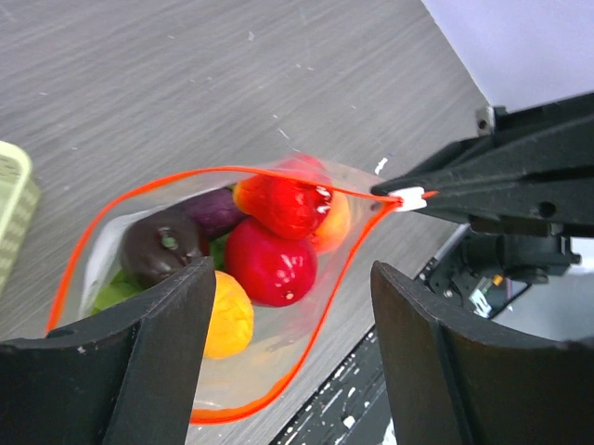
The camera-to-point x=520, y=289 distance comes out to 0.580m.
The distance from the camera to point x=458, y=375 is 0.069m.
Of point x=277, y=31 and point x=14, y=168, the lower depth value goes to point x=14, y=168.
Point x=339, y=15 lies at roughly 0.539m from the camera.
